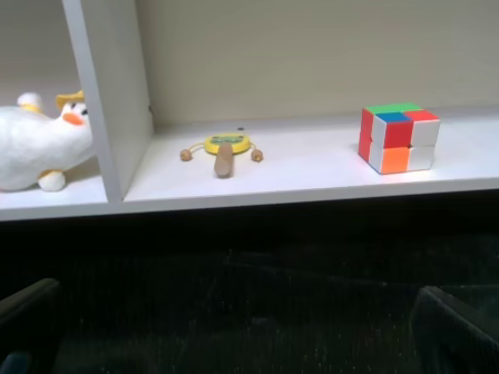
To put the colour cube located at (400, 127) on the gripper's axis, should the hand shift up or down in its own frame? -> down
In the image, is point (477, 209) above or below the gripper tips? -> above
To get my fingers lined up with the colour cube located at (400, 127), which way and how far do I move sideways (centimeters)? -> right 13.5 cm
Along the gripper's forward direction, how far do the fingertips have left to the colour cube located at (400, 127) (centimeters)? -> 22.6 cm
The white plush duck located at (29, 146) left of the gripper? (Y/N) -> Y
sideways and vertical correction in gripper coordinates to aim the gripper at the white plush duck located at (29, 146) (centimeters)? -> left 18.1 cm, down 4.9 cm
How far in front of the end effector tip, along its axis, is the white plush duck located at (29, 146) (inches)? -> 8.1 in
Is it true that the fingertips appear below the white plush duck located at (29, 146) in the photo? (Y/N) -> Y
